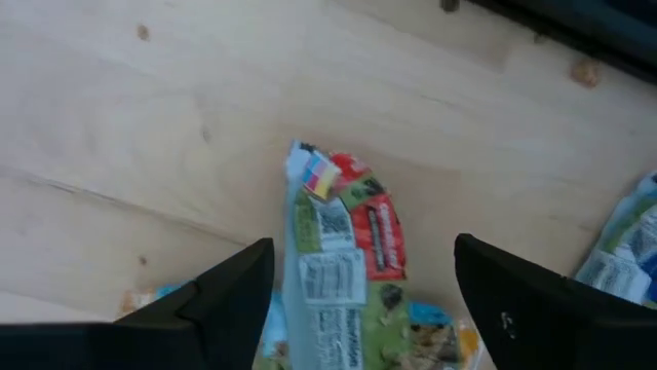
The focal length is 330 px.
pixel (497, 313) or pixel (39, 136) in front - pixel (497, 313)
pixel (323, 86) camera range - 13.4 cm
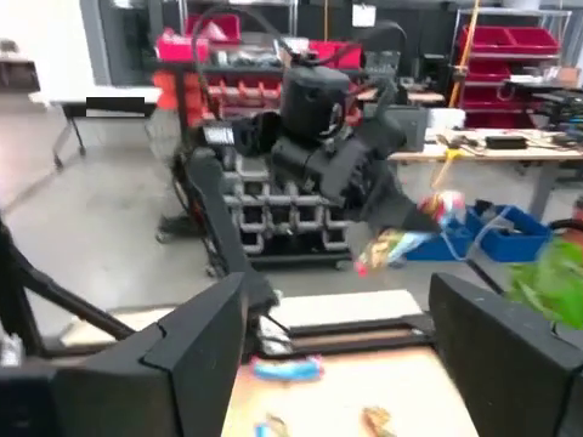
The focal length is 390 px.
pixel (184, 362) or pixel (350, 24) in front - pixel (184, 362)
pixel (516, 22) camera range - 458.8 cm
